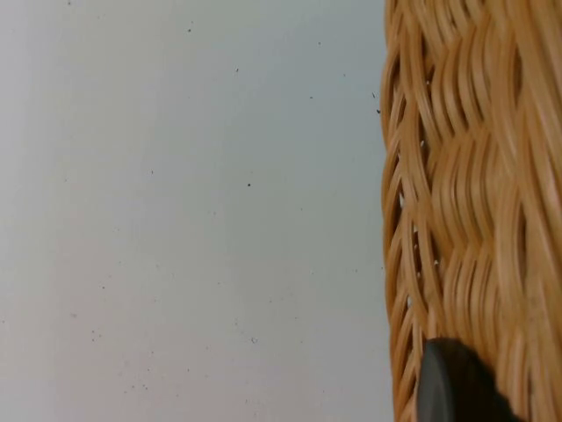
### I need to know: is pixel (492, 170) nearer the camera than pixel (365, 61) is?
yes

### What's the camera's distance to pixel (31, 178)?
I'd say 259 millimetres.

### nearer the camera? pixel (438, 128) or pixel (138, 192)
Pixel (438, 128) is nearer the lens.

